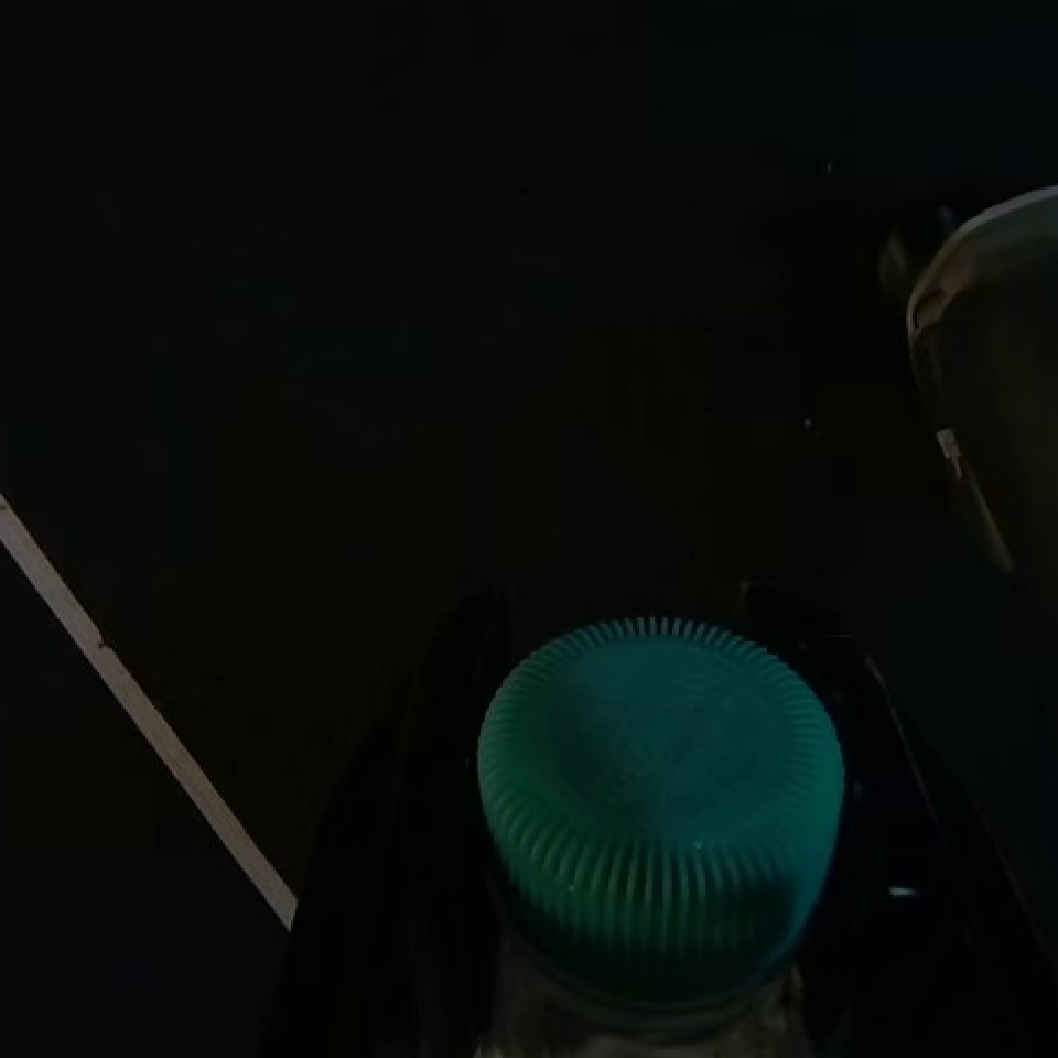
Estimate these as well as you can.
- The green ribbed cap seen at [664, 761] width?
- Close to 1.0 inches.
- How much distance separates the camera from the green ribbed cap seen at [664, 761]?
- Roughly 2.6 inches.
